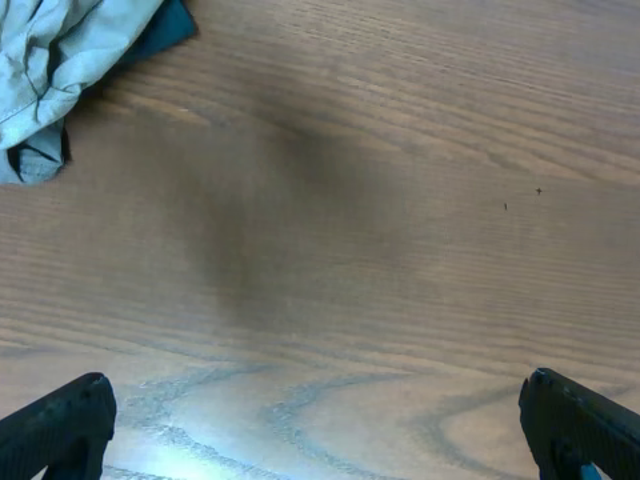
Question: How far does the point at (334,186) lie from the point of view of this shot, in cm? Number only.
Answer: 35

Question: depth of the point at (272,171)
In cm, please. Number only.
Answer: 35

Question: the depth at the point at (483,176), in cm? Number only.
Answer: 38

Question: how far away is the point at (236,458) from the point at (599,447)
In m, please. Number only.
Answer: 0.27

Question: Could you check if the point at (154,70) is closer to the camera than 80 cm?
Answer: Yep

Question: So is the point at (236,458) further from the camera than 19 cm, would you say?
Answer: Yep

